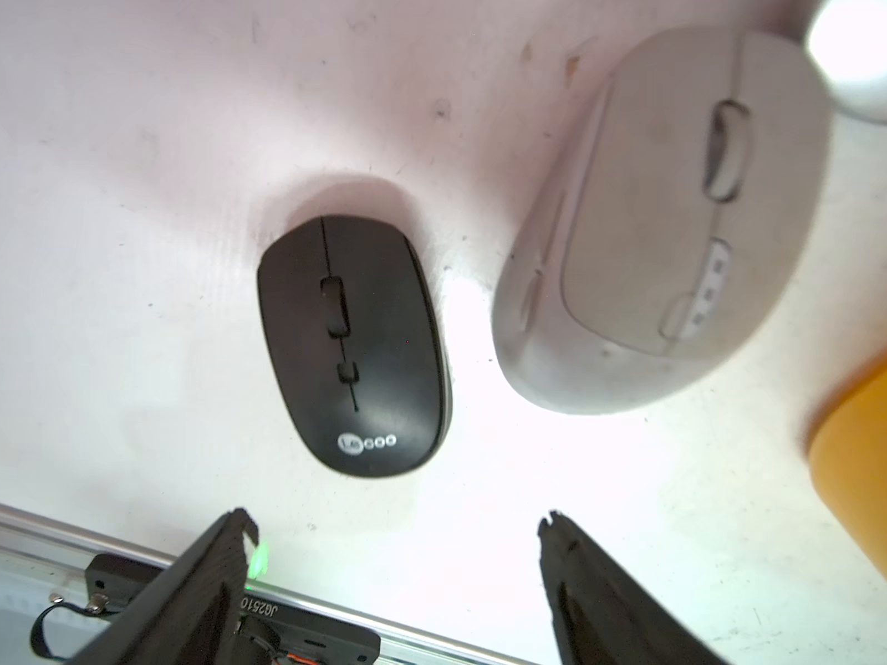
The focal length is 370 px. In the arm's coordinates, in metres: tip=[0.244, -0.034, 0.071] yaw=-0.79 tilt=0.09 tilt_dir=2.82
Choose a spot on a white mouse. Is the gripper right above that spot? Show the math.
White mouse: at (647, 271)
Going straight down, the gripper lands at: (400, 431)
Error right in the image ≈ 0.057 m
Error up in the image ≈ 0.059 m
Image right, in the arm's axes = (cos(yaw), sin(yaw)) = (cos(-0.79), sin(-0.79)) = (0.704, -0.710)
Image up, in the arm's axes = (-sin(yaw), cos(yaw)) = (0.710, 0.704)
Move = error right · image right + error up · image up = 0.057 · (0.704, -0.710) + 0.059 · (0.710, 0.704) = (0.082, 0.001) m
New position = tip + move = (0.244, -0.034) + (0.082, 0.001) = (0.326, -0.033) m
Length of the move = √(0.082² + 0.001²) = 0.082 m
Lined up (within 0.02 m)? 0.082 ≥ 0.02, so no
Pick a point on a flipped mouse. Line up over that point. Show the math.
Flipped mouse: at (348, 317)
Going straight down, the gripper lands at: (400, 431)
Error right in the image ≈ -0.016 m
Error up in the image ≈ 0.037 m
Image right, in the arm's axes = (cos(yaw), sin(yaw)) = (cos(-0.79), sin(-0.79)) = (0.704, -0.710)
Image up, in the arm's axes = (-sin(yaw), cos(yaw)) = (0.710, 0.704)
Move = error right · image right + error up · image up = -0.016 · (0.704, -0.710) + 0.037 · (0.710, 0.704) = (0.015, 0.037) m
New position = tip + move = (0.244, -0.034) + (0.015, 0.037) = (0.259, 0.003) m
Length of the move = √(0.015² + 0.037²) = 0.040 m
Already lined up (within 0.02 m)? 0.040 ≥ 0.02, so no
